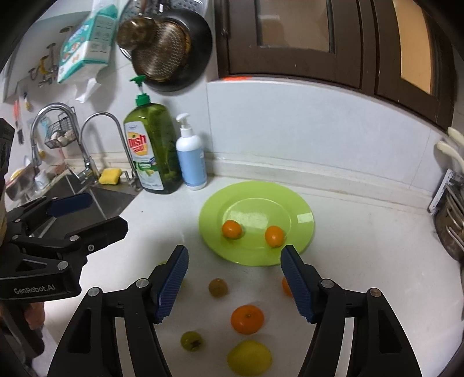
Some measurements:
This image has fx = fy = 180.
The width of the green plate is 21.6cm.
The segment joining the yellow sponge seen at 110,176 and the yellow-green round fruit seen at 190,340 has a length of 58.1cm.
Measured point to point, the green dish soap bottle seen at 150,134 and the green plate seen at 258,206 are 27.7cm apart.
The image puts the yellow sponge at a depth of 51.7cm.
